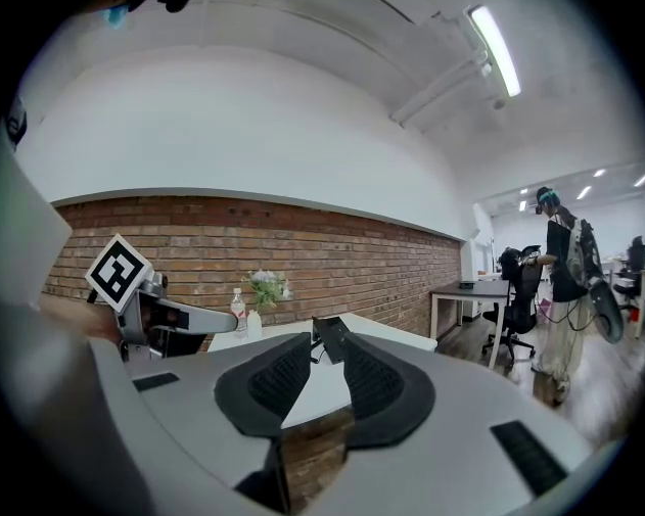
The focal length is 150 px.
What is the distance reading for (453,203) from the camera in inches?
74.66

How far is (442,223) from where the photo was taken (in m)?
1.583

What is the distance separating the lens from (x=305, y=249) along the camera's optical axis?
0.936m

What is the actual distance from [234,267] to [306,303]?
459 millimetres

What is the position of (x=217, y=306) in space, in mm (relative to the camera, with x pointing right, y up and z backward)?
(-543, -249, -689)

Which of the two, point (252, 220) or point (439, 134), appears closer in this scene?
point (252, 220)

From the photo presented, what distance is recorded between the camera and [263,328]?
2.526ft

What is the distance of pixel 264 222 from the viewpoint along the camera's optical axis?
33.00 inches

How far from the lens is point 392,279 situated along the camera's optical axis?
1.274 meters

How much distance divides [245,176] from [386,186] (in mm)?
1032

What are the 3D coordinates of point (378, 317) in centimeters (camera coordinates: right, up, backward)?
(45.7, -48.3, -117.0)

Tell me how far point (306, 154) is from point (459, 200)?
9.359 ft

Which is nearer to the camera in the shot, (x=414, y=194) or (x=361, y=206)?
(x=361, y=206)

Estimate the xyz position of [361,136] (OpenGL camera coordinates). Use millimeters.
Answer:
(325, 1018, -1074)

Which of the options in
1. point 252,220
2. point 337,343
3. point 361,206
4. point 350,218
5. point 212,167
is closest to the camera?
point 337,343

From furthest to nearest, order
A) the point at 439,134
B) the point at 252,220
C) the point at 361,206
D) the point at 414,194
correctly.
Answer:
the point at 439,134
the point at 414,194
the point at 361,206
the point at 252,220

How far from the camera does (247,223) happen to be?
79.6cm

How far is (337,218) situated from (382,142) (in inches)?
37.02

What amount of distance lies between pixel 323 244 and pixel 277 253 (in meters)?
0.303

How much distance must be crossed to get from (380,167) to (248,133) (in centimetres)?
100.6

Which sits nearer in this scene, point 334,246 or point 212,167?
point 212,167

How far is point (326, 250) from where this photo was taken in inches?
39.49

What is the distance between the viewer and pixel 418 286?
147.2 centimetres
